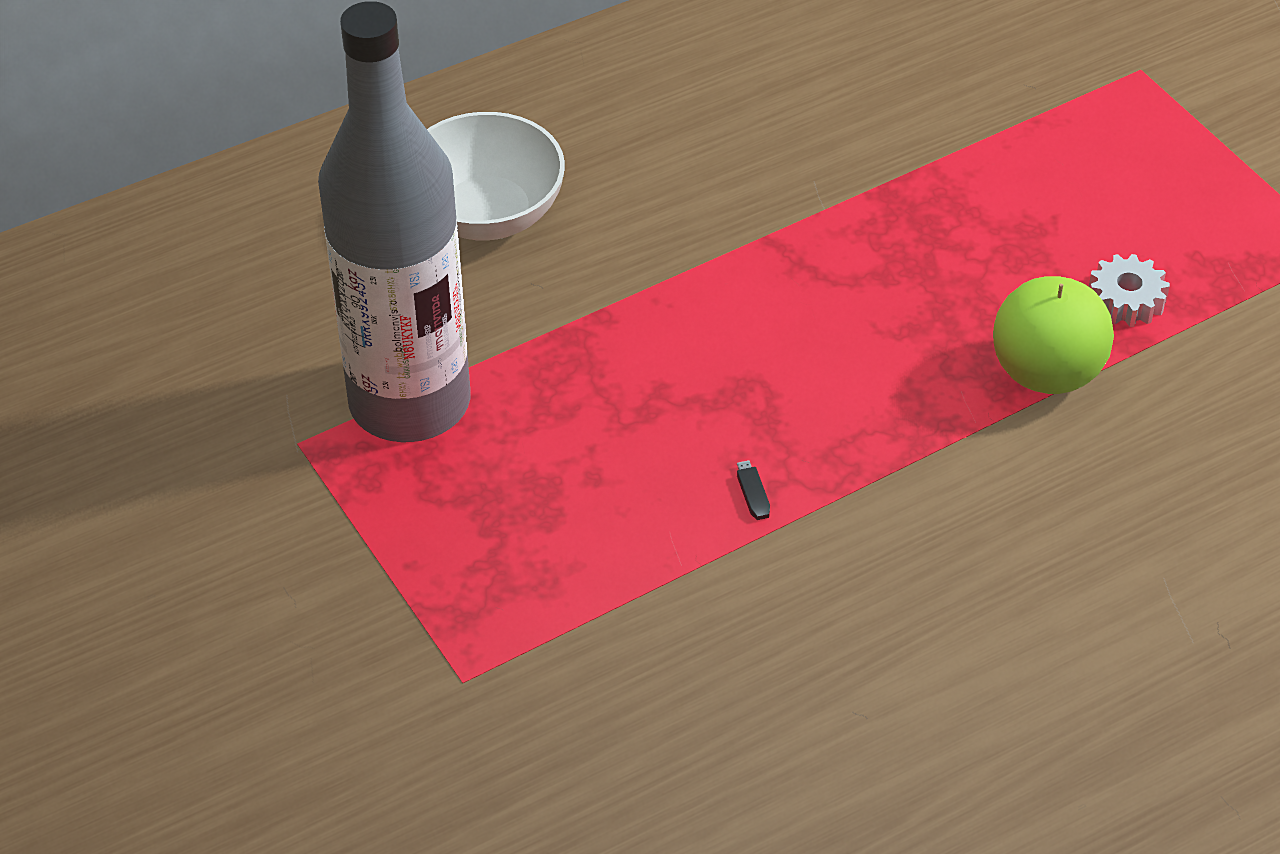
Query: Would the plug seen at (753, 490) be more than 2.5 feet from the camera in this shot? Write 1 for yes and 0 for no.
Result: 1
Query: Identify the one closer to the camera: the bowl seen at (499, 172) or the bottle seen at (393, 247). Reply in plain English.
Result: The bottle, I think.
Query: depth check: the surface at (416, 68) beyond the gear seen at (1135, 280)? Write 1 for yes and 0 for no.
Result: 1
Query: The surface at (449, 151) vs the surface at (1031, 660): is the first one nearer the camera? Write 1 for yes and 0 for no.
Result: 0
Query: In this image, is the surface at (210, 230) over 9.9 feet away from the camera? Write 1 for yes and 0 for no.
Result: 0
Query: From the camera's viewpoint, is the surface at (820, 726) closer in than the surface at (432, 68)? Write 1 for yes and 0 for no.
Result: 1
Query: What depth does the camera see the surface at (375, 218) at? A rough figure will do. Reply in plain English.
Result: Around 5 feet.
